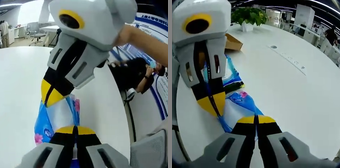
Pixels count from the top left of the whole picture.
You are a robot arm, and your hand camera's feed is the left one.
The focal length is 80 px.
Estimate how far from the lens the surface at x=17, y=124 is. Use centimetres. 11.2 centimetres
Estimate how far from the lens the surface at x=46, y=123 is. Use centimetres. 10.4 centimetres
Estimate how far from the lens the surface at x=87, y=47 is. Use centimetres. 8.9 centimetres
Estimate how far from the lens the surface at x=89, y=99 is. Use centimetres. 25.4 centimetres
Estimate how far from the lens the surface at x=40, y=67 is. Use centimetres. 28.1 centimetres
Estimate how far from the lens the surface at x=82, y=92 is. Use centimetres. 26.2 centimetres
What is the distance between the surface at x=82, y=92 and the surface at x=40, y=67, measured point to point (centimetres)? 20.8 centimetres
Tell me how far into the scene the surface at x=36, y=89 sits, measured from the camera. Use centimetres. 20.5 centimetres
